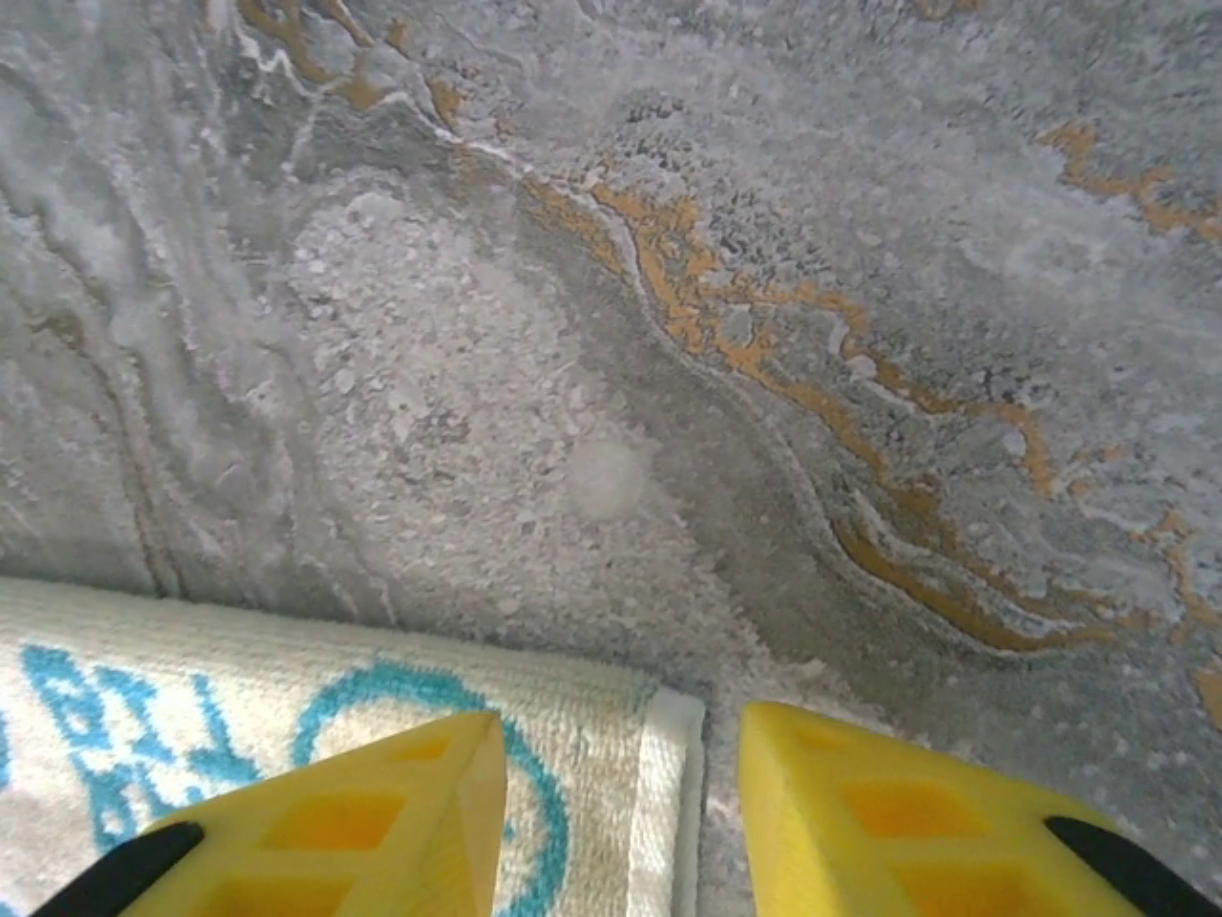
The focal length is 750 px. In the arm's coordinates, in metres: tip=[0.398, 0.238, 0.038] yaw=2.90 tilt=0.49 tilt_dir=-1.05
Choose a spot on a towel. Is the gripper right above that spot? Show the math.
Towel: at (146, 707)
Going straight down, the gripper lands at: (659, 692)
Gap right in the image ≈ -0.098 m
Gap up in the image ≈ -0.013 m
Image right, in the arm's axes = (cos(yaw), sin(yaw)) = (cos(2.90), sin(2.90)) = (-0.971, 0.239)
Image up, in the arm's axes = (-sin(yaw), cos(yaw)) = (-0.239, -0.971)
Move = gap right × image right + gap up × image up = -0.098 × (-0.971, 0.239) + (-0.013) × (-0.239, -0.971) = (0.098, -0.011) m
Target = tip + move = (0.398, 0.238) + (0.098, -0.011) = (0.496, 0.227) m
Distance to move = √(0.098² + (-0.011)²) = 0.099 m
Lined up (within 0.02 m)? 0.099 ≥ 0.02, so no
